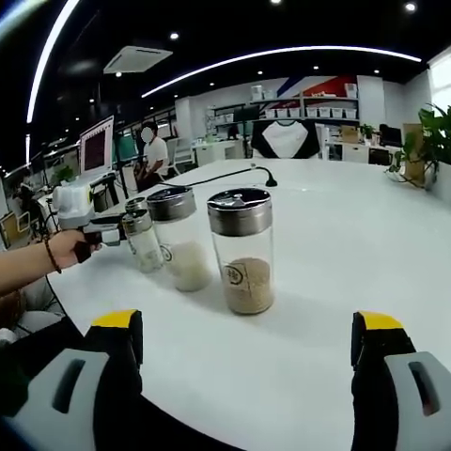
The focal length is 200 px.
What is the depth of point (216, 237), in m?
0.163
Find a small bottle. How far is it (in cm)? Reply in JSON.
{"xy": [240, 213], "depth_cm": 14.7}
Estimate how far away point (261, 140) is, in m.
1.286
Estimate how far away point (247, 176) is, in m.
0.764
